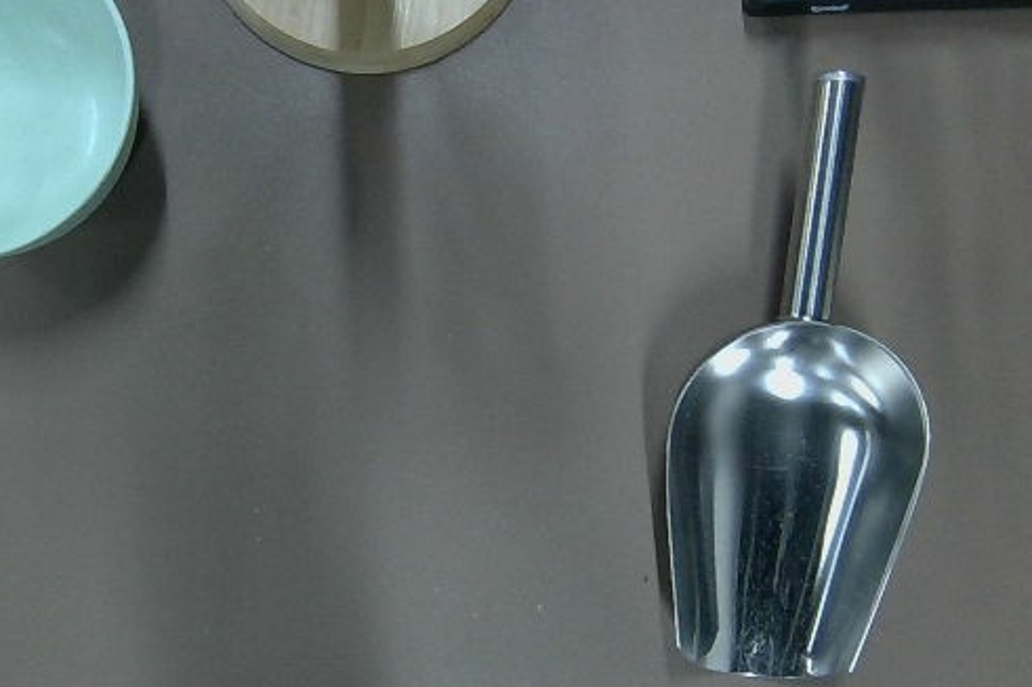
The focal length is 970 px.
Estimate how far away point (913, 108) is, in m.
0.411
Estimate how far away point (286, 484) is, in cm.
41.0
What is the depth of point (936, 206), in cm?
40.8
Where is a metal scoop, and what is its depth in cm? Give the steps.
Position in the image: (801, 425)
Opposite edges: (722, 351), (926, 419)
Apparent size = √((926 − 722)² + (419 − 351)²) = 215 px
Real size ≈ 7.8 cm
Depth = focal length × real size / apparent size = 970 × 7.8 / 215 = 35.2 cm
